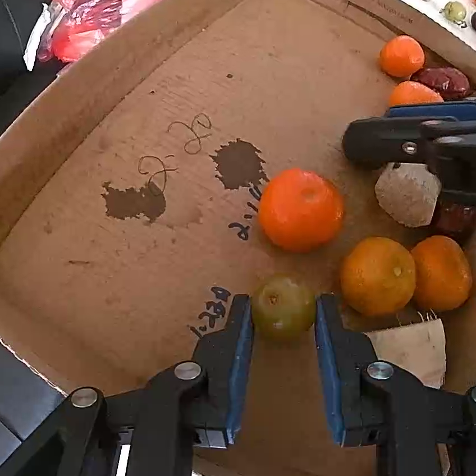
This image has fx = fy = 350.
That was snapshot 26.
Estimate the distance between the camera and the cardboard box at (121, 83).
Around 15.0 cm.
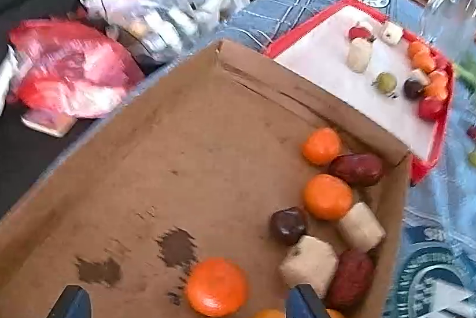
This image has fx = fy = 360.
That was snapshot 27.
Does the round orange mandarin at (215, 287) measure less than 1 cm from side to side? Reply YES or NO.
NO
